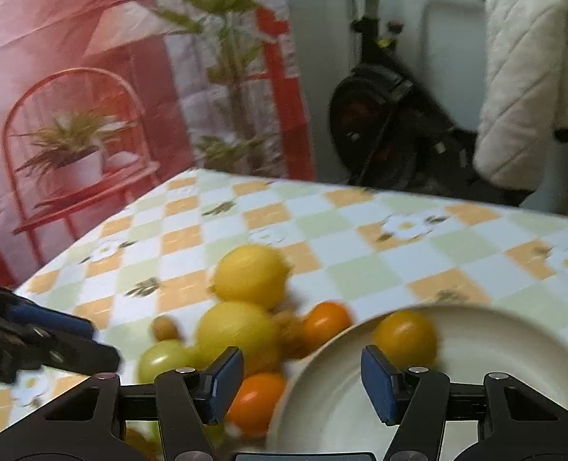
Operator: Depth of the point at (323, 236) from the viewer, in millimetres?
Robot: 393mm
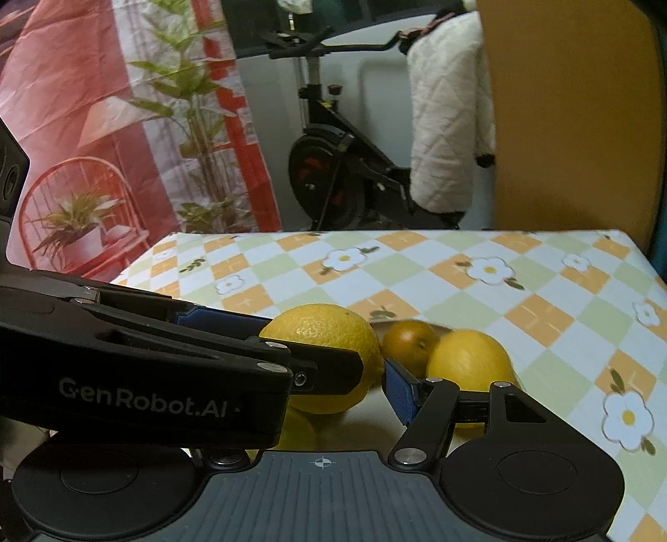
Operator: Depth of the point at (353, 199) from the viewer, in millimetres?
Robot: 1239mm
